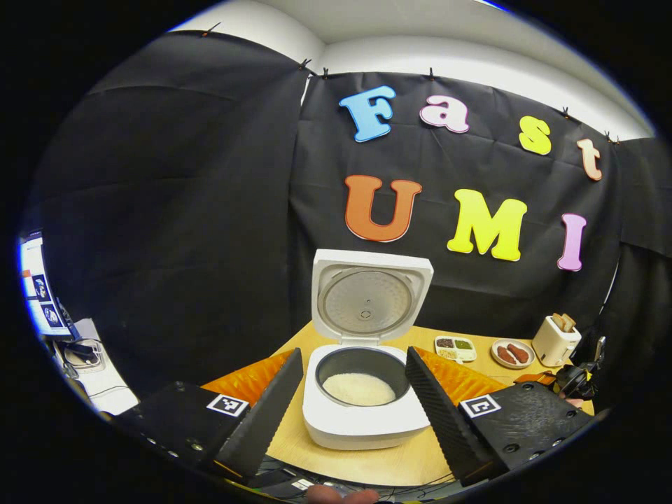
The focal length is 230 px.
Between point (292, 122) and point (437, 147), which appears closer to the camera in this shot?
point (437, 147)

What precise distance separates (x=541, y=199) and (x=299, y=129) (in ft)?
3.765

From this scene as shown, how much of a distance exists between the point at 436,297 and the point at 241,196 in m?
0.897

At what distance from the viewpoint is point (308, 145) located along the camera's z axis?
915mm

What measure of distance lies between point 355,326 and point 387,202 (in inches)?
24.15

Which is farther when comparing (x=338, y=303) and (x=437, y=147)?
(x=437, y=147)

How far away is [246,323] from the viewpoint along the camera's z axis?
0.849m

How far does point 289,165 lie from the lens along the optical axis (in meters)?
0.918

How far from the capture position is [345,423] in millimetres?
219

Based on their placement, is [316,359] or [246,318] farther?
[246,318]

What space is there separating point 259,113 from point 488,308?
1.344 metres

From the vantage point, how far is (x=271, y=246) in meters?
0.918

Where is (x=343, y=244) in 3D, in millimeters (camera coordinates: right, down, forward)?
(31, -36, 950)

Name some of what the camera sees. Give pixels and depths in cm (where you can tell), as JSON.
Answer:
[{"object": "toaster", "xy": [554, 339]}, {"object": "rice cooker", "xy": [364, 407]}, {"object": "divided dish", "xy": [456, 346], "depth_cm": 61.2}, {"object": "table", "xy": [364, 462]}, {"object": "plate", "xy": [511, 353], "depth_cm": 52.1}]

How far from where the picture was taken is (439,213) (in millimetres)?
811

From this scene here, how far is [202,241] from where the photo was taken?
66.8 centimetres

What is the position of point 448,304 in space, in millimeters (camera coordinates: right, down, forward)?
(465, 250, 825)

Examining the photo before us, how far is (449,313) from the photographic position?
0.826 m
